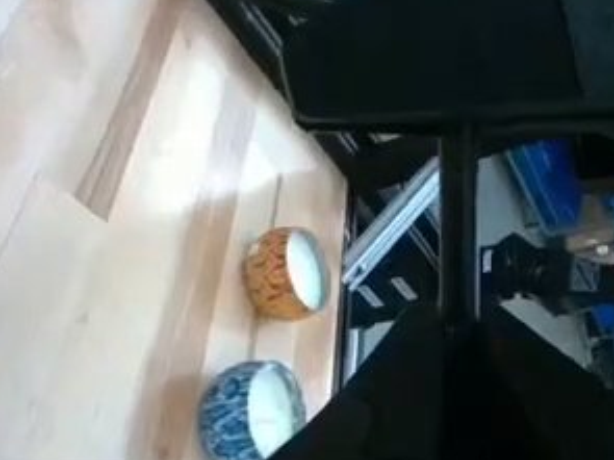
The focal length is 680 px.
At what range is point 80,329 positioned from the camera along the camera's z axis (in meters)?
0.326

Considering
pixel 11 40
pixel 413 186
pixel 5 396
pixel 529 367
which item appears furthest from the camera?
pixel 413 186

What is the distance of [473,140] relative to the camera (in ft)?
0.307

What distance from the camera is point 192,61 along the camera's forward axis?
458mm

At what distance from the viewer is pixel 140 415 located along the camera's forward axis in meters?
0.345

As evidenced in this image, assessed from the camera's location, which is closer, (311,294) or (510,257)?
(311,294)

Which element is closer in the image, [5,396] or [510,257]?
[5,396]

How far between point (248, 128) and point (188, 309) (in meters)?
0.161

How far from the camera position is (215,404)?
36.9 centimetres

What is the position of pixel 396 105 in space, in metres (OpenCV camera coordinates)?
(0.012, -0.017, 0.089)

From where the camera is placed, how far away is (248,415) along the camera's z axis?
36.1cm

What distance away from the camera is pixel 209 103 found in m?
0.462

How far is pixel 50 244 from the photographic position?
32.5 cm

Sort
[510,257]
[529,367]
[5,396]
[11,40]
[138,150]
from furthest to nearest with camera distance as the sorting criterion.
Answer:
[510,257] > [138,150] > [11,40] > [5,396] > [529,367]

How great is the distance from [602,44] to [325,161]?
0.523m

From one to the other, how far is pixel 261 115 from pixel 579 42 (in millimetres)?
451

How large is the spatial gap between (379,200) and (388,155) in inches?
1.68

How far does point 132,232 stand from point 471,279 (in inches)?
11.75

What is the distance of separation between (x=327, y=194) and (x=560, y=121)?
0.499 m

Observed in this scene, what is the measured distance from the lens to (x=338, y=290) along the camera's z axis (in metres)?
0.559

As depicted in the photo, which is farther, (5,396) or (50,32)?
(50,32)

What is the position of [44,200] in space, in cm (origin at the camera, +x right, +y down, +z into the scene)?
(-11.9, -1.4, 32.9)

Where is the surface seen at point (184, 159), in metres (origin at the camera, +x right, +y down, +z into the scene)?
(-0.073, -0.044, 0.425)
